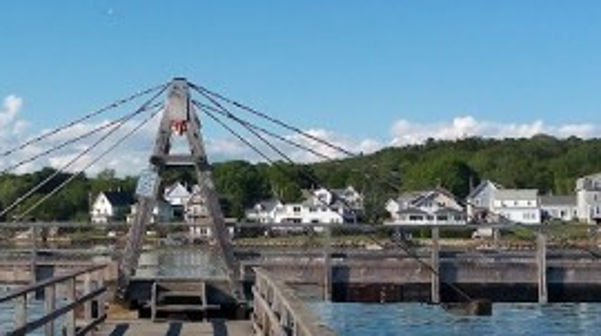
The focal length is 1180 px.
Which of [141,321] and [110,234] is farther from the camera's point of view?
[110,234]

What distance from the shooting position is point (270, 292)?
14.6m

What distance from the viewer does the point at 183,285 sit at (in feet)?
71.2

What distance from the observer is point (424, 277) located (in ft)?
71.9

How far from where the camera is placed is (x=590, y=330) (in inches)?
1420

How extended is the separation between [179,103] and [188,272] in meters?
3.23

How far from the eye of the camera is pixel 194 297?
71.0ft

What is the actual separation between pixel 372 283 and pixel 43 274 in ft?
21.1

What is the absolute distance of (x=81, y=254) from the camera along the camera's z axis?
2452 cm

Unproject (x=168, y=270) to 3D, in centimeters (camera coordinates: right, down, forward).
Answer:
(-252, 195, 2225)

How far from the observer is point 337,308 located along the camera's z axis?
46.9m

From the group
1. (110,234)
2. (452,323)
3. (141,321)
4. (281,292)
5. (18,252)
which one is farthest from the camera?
(452,323)

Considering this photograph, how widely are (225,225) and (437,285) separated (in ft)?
13.3

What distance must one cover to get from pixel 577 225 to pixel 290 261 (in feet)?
17.6

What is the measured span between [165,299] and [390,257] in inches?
170

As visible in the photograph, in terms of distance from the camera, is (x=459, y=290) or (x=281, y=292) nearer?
(x=281, y=292)

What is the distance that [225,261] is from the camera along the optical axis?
2073 cm

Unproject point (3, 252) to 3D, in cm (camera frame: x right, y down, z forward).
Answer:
(-650, 185, 2529)

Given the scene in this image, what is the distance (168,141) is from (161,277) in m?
2.59

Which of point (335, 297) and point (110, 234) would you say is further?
point (110, 234)

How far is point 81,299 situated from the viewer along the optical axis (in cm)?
1616

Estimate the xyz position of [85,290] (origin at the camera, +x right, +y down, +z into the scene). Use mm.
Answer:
(-3555, 2033, 19262)

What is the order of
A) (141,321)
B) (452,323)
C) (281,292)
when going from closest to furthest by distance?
(281,292), (141,321), (452,323)
